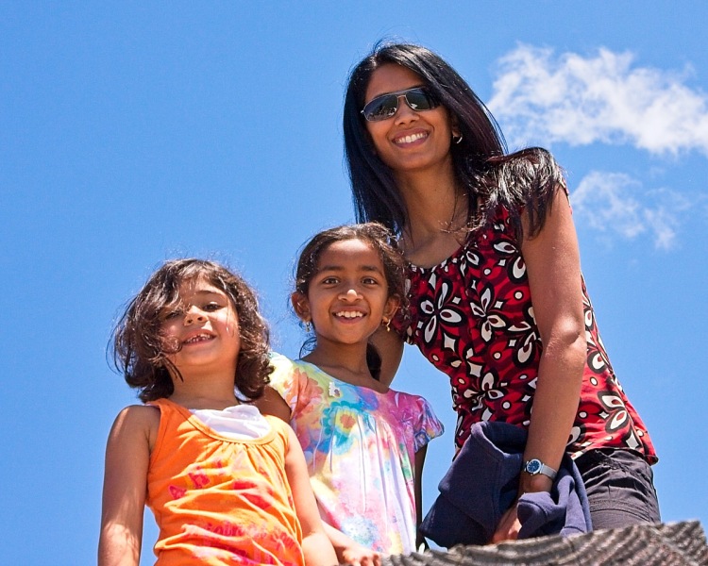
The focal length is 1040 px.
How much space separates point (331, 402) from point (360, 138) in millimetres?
1398

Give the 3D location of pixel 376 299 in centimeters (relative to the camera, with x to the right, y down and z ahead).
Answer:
(9, 7, 414)

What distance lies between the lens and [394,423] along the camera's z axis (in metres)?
3.94

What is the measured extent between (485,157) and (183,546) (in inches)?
88.8

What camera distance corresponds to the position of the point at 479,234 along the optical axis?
4168 millimetres

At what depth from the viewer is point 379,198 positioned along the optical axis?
4570 mm

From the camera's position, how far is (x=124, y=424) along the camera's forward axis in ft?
10.7

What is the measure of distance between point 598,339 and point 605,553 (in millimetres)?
1991

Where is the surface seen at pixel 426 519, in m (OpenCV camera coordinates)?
(0.25, 0.81, 3.56)

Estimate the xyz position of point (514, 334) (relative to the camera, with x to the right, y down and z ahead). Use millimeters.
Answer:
(612, 197, 3980)

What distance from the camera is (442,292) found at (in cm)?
419

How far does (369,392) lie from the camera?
4.00 m

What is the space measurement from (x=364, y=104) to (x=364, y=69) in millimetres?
165

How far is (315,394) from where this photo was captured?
3.84 metres

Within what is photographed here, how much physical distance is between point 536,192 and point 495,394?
80 centimetres

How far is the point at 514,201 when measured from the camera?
4078 mm

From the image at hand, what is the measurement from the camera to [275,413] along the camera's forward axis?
3738mm

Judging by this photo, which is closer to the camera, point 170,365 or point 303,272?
point 170,365

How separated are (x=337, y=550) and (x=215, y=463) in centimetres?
53

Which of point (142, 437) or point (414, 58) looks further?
point (414, 58)

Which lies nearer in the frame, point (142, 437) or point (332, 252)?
point (142, 437)
